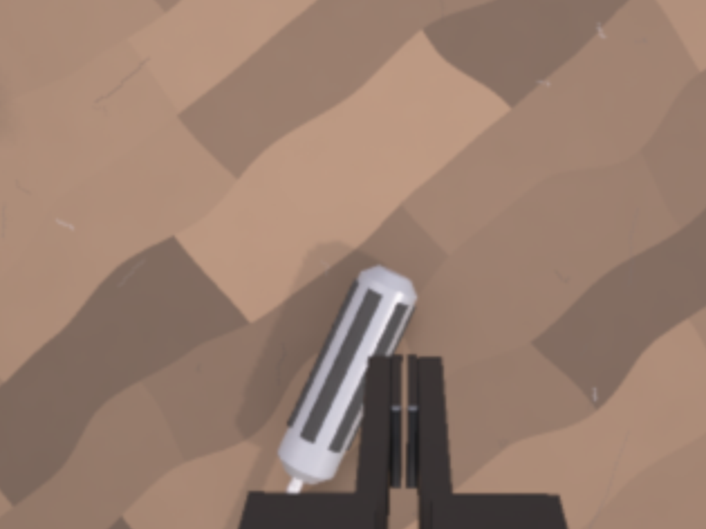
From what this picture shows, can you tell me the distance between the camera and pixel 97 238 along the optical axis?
0.231 m

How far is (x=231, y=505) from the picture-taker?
23.7 centimetres

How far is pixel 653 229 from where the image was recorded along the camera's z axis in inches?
9.10

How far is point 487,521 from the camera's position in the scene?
99mm

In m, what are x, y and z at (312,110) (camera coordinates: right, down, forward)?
(-0.009, -0.036, 0.228)

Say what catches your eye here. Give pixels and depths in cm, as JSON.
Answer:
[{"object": "screwdriver", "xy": [341, 375], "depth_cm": 21.9}]

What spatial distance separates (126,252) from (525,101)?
0.101 m

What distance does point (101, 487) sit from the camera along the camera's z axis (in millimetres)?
237

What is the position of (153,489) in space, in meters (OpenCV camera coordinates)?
(-0.048, 0.054, 0.237)

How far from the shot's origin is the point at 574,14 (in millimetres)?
226

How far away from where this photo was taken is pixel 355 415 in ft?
0.726

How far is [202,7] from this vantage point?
0.226 meters
